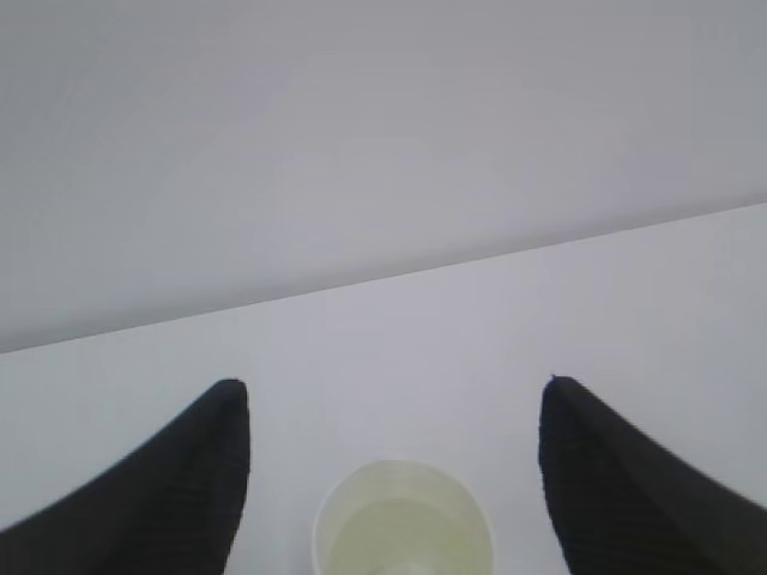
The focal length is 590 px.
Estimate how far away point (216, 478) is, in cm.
10.0
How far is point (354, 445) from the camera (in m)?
0.36
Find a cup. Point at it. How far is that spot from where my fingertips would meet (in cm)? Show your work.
Where the fingertips would meet: pixel (394, 423), depth ≈ 12.0 cm
Cup: pixel (404, 519), depth ≈ 26.3 cm
Ahead = object depth − fingertip depth = 26.3 − 12.0 = 14.3 cm
Right of the fingertips ≈ 0.7 cm
Down from the fingertips ≈ 8.0 cm
Straight-line distance = √(ahead² + right² + down²) = √(14.3² + 0.7² + 8.0²) = 16.4 cm
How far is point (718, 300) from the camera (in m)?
0.47
